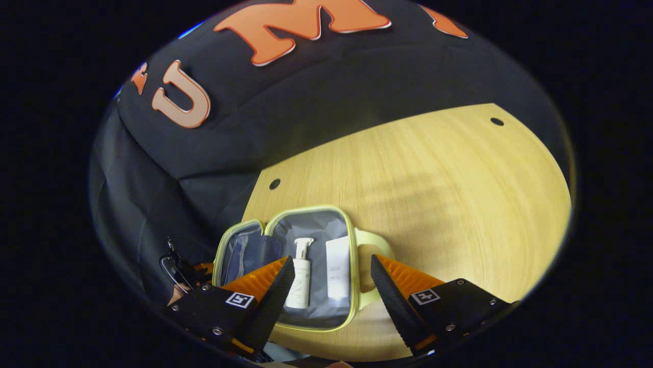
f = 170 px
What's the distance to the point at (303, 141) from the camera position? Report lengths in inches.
The point at (303, 141) sits 20.9 in from the camera.
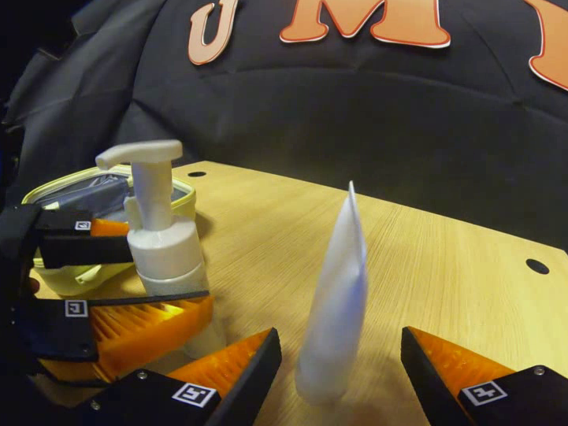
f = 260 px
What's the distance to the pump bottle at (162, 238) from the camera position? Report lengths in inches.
The pump bottle at (162, 238) sits 5.0 in from the camera.
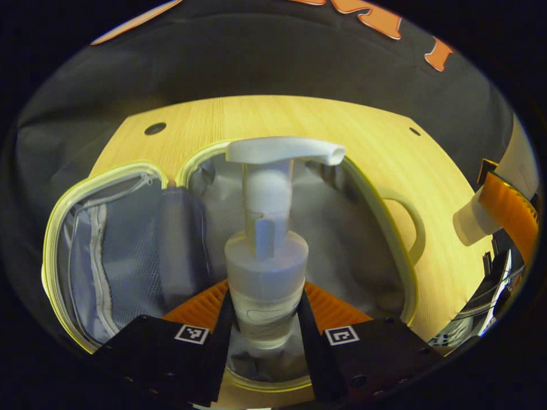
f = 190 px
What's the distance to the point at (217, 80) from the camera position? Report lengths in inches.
The point at (217, 80) sits 13.5 in from the camera.
